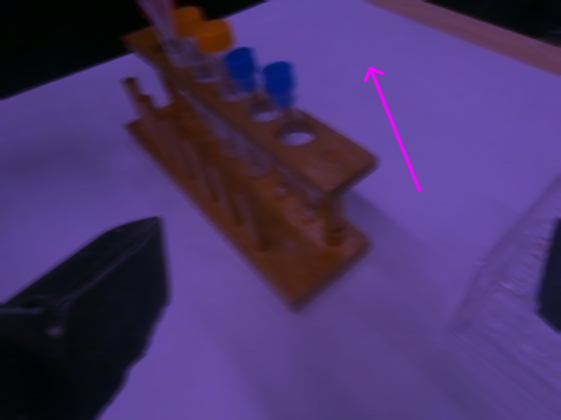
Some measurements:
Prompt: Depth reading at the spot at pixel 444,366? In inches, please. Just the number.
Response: 8

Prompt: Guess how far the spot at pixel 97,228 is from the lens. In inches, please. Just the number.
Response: 12

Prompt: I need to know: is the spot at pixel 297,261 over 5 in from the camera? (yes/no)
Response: Yes.

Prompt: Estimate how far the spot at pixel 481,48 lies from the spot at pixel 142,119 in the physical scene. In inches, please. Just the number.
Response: 14

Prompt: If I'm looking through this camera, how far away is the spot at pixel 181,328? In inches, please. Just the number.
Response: 9

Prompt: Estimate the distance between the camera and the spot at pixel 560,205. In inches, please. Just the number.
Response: 7

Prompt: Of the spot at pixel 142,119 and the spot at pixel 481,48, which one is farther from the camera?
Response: spot at pixel 481,48

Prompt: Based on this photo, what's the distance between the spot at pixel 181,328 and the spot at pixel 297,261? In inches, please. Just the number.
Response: 3

